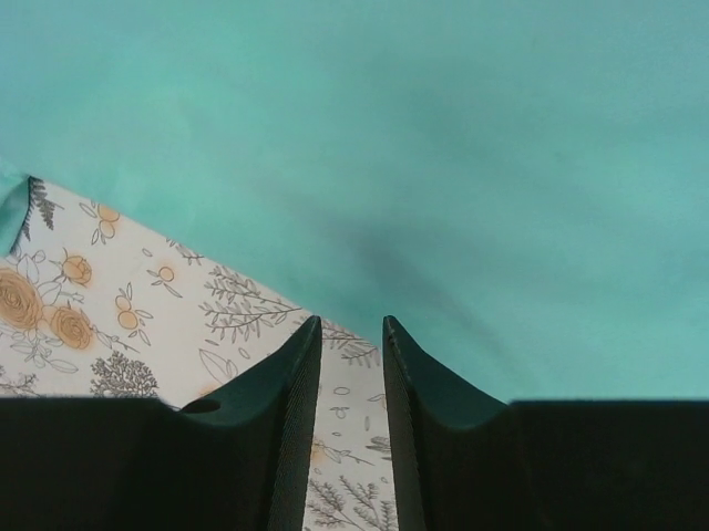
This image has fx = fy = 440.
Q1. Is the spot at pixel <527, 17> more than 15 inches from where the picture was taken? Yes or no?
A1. no

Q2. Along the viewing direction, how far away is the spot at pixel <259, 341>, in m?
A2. ~0.22 metres

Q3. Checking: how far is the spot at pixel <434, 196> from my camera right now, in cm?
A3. ~18 centimetres

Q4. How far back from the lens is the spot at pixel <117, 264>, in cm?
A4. ~23 centimetres

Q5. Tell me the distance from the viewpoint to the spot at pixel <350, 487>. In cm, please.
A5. ~24 centimetres

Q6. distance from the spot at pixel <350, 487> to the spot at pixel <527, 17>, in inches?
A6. ~9 inches

